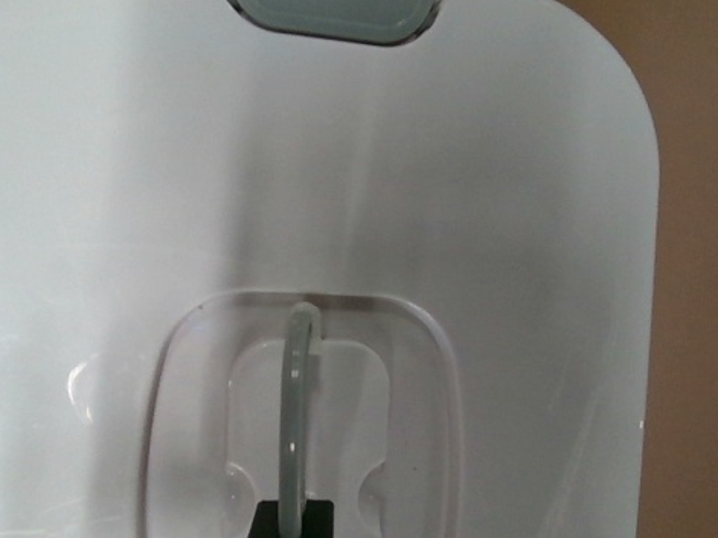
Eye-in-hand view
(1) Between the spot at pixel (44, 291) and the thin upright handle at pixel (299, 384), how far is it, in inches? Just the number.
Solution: 3.5
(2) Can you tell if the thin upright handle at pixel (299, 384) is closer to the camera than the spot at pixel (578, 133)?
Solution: yep
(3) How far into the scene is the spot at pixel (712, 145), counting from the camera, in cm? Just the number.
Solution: 35.1
